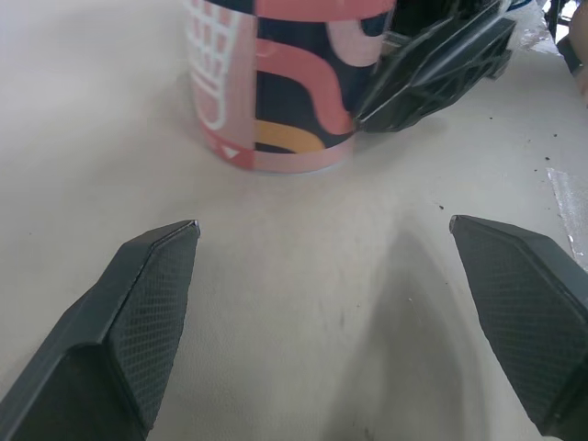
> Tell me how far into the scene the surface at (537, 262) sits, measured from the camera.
2.6 in
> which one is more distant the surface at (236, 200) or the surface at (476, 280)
The surface at (236, 200)
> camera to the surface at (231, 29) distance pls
4.0 in
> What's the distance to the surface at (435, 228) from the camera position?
5.0 in
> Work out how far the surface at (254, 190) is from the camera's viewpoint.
5.1 in
